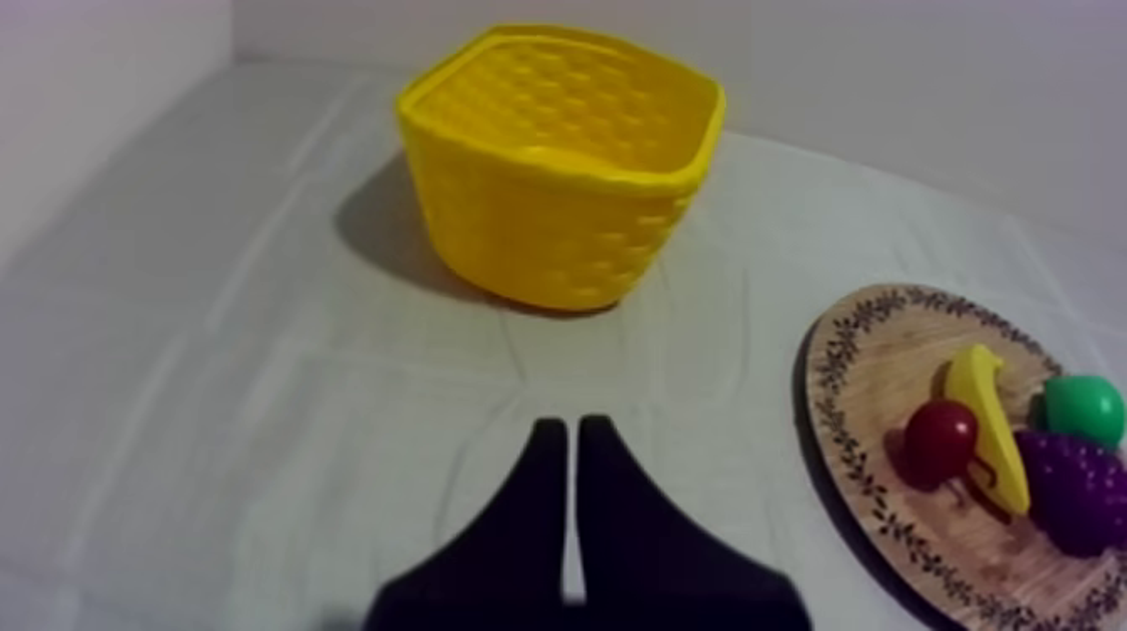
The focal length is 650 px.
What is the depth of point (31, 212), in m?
0.389
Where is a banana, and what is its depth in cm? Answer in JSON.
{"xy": [990, 447], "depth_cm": 34.8}
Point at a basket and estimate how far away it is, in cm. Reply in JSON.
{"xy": [554, 227], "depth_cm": 36.5}
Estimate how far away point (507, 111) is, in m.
0.519
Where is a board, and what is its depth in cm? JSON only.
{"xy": [820, 420], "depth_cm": 37.3}
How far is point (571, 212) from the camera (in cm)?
35.4
